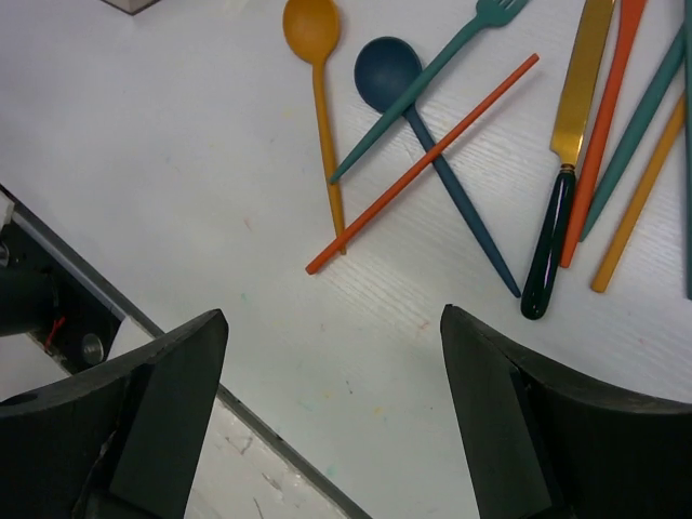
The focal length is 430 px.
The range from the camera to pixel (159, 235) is 361 millimetres.
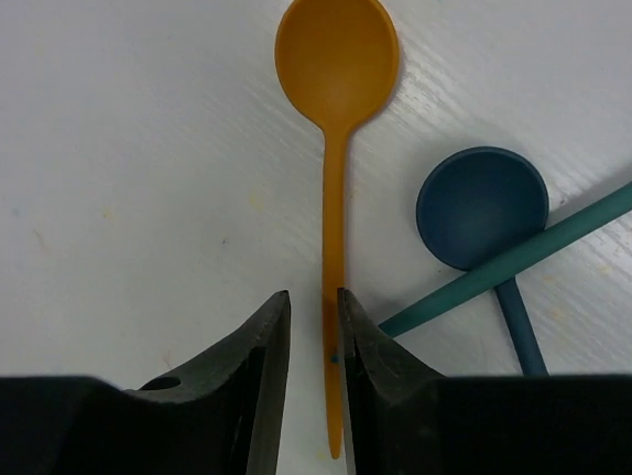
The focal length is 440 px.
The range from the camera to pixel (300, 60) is 146 millimetres.
